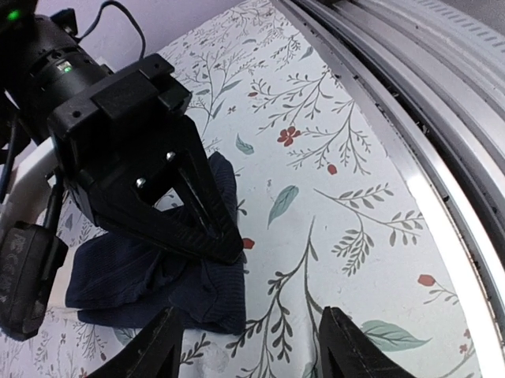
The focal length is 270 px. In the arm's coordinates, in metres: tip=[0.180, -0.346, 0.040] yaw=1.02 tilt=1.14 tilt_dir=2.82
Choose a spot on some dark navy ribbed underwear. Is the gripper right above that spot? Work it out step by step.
Dark navy ribbed underwear: pixel (151, 279)
Where the gripper would land: (286, 329)
Offset right in the picture ~ -0.085 m
Offset up in the picture ~ 0.032 m
Picture right, in the arm's axes = (cos(yaw), sin(yaw)) = (cos(1.02), sin(1.02)) = (0.523, 0.852)
Picture up, in the arm's axes = (-sin(yaw), cos(yaw)) = (-0.852, 0.523)
Move = offset right * picture right + offset up * picture up = -0.085 * (0.523, 0.852) + 0.032 * (-0.852, 0.523) = (-0.072, -0.056) m
New position = tip + move = (0.180, -0.346) + (-0.072, -0.056) = (0.108, -0.402) m
Length of the move = sqrt((-0.072)**2 + (-0.056)**2) = 0.091 m
Lined up (within 0.02 m)? 0.091 >= 0.02, so no
